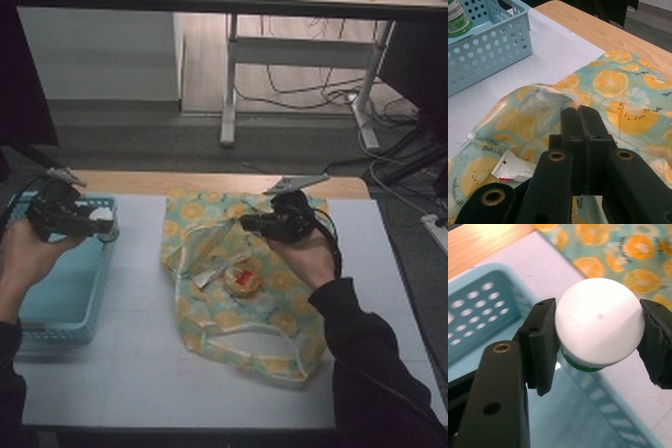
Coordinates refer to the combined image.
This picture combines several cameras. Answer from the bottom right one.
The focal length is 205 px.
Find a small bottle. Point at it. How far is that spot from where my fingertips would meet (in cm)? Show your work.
Where the fingertips would meet: at (592, 326), depth ≈ 10.8 cm
Small bottle: at (600, 323), depth ≈ 8.2 cm
Forward = object depth - fingertip depth = 8.2 - 10.8 = -2.6 cm
Right of the fingertips ≈ 0.2 cm
Down from the fingertips ≈ 0.0 cm
Straight-line distance = √(forward² + right² + down²) = √((-2.6)² + 0.2² + 0.0²) = 2.6 cm
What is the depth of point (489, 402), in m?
0.049
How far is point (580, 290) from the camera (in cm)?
8.8
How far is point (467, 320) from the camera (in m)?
0.202
